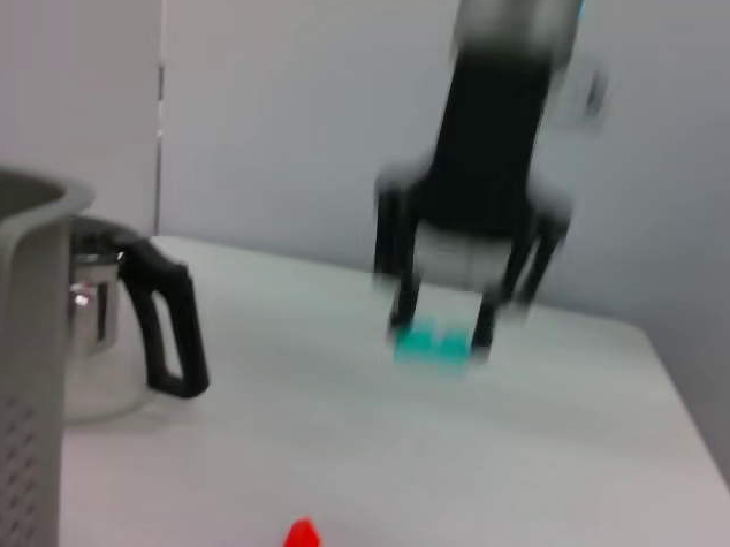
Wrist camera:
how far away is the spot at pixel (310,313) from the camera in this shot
27.4 inches
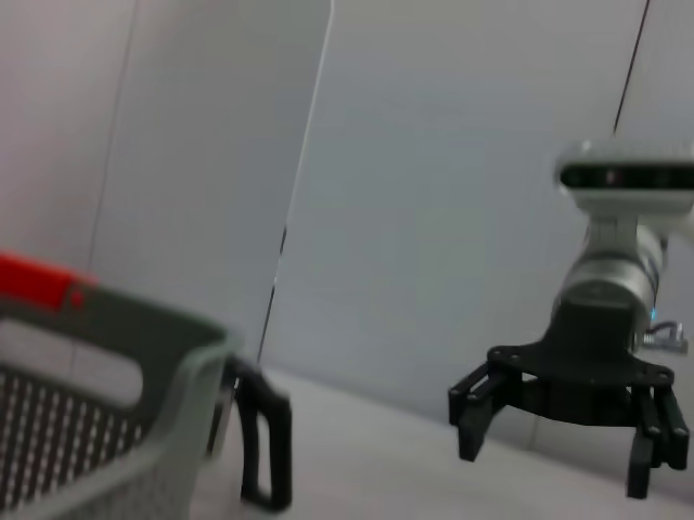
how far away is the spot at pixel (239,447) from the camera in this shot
25.3 inches
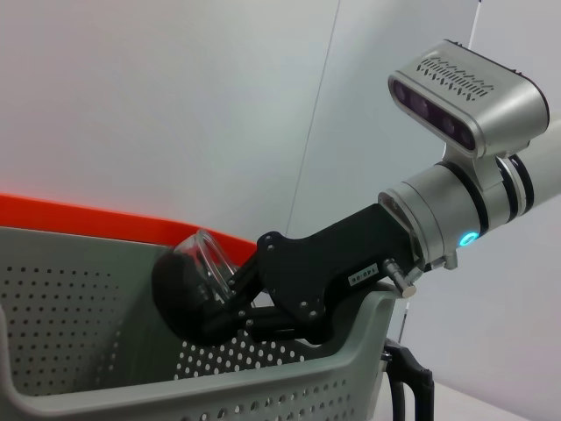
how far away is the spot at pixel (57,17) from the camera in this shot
15.4 inches
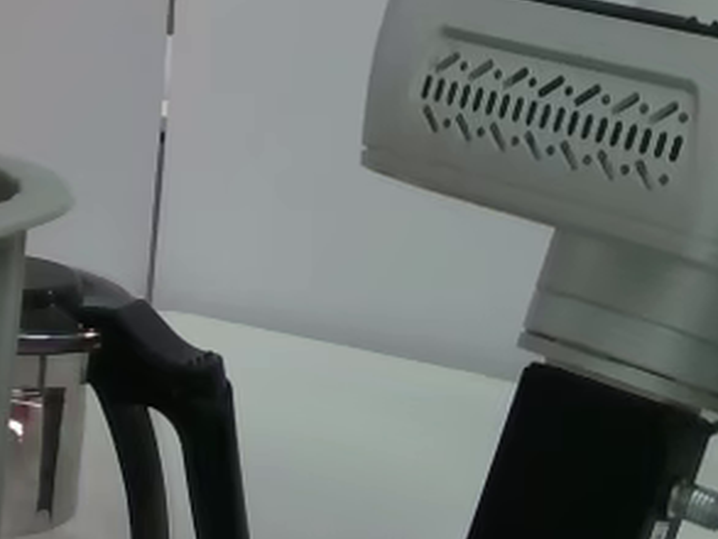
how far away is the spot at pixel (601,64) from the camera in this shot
11.9 inches
